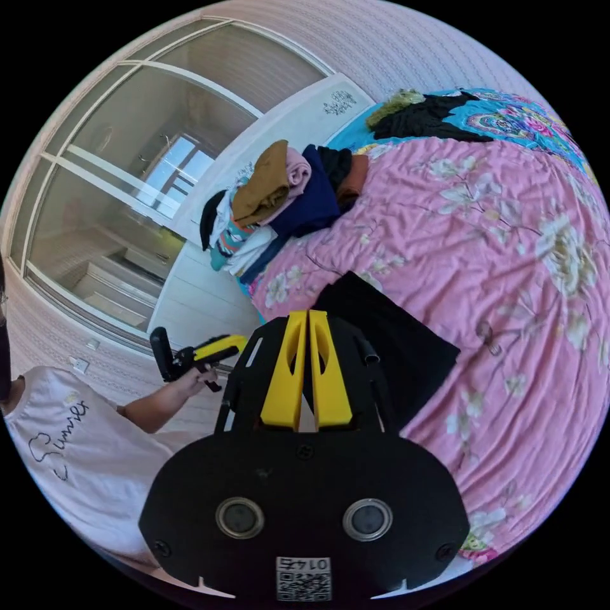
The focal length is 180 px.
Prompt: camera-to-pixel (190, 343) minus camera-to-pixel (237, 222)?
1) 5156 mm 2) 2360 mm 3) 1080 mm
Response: 3

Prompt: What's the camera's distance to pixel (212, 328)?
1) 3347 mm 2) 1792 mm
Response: 2

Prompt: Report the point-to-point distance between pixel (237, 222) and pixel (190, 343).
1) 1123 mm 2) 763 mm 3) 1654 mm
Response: 3

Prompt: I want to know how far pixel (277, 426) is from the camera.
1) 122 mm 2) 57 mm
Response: 2

